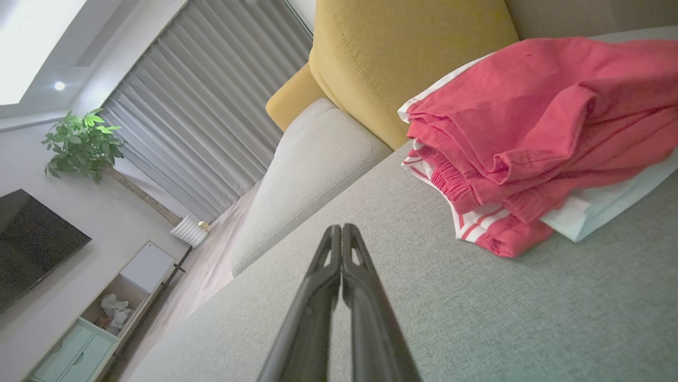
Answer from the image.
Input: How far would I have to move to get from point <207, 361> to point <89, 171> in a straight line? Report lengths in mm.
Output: 3630 mm
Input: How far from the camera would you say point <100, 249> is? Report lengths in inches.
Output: 99 in
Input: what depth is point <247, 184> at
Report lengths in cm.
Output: 394 cm
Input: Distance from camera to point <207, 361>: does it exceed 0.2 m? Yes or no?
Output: yes
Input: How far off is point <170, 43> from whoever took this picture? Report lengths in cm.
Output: 308 cm
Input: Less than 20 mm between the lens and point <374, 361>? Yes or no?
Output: no
